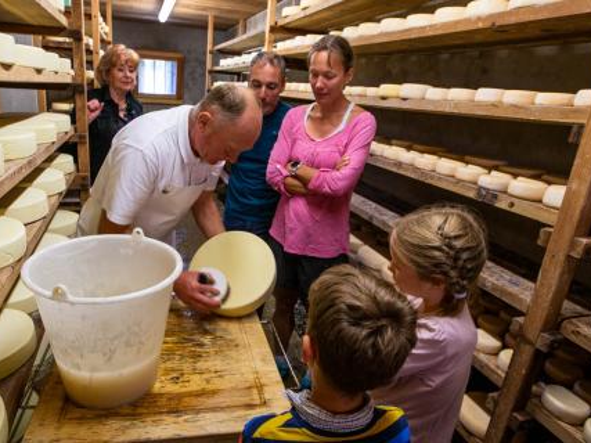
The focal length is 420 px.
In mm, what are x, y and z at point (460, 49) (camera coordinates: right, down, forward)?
(981, -1040, 2663)

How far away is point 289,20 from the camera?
146 inches

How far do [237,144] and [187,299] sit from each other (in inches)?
22.5

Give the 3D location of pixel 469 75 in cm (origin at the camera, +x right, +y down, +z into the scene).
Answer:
(101, -86, 261)

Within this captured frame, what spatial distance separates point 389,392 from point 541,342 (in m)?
0.73

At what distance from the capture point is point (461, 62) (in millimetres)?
2666

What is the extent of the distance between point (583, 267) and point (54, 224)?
2.74 meters

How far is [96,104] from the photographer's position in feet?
11.0

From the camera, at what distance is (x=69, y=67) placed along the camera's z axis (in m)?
2.72

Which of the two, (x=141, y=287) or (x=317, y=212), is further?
(x=317, y=212)

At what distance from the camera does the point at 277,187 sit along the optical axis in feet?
7.34

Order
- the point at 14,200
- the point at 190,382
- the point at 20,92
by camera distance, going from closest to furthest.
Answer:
1. the point at 190,382
2. the point at 14,200
3. the point at 20,92

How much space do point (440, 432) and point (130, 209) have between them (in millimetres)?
1194

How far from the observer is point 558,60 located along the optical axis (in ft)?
6.93

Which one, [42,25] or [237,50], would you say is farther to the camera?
[237,50]

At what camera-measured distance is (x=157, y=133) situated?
1.54m

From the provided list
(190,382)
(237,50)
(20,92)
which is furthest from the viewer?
(237,50)

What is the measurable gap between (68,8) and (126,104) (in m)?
1.22

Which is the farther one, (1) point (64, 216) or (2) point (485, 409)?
(1) point (64, 216)

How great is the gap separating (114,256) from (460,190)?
1.57 meters

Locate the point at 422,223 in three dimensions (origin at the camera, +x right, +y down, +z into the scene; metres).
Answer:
(0.36, 0.01, 1.24)

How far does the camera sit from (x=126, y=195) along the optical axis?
1.44m

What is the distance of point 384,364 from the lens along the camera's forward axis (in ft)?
2.73
